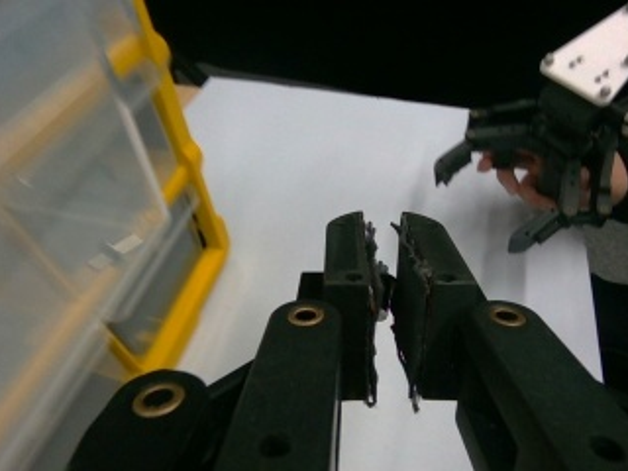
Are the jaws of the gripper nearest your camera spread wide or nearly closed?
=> Nearly closed
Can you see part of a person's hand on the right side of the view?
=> Yes, fingers are visible
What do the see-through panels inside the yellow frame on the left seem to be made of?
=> Clear plastic
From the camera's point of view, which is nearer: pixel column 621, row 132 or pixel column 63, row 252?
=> pixel column 63, row 252
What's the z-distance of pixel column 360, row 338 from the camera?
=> approx. 8.0 cm
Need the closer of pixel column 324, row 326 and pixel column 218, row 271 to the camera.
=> pixel column 324, row 326
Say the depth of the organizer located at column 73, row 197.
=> approx. 22.9 cm
